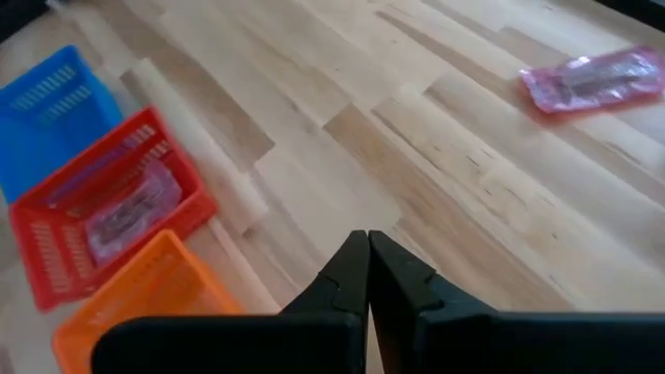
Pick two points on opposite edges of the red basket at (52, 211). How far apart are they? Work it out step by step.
Physical size ~ 15.5 cm
Edges: (23, 259), (188, 159)
Size in pixels = sqrt((188 - 23)**2 + (259 - 159)**2) = 193 px
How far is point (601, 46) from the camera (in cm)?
30.4
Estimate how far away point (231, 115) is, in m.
0.359
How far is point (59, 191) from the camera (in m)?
0.307
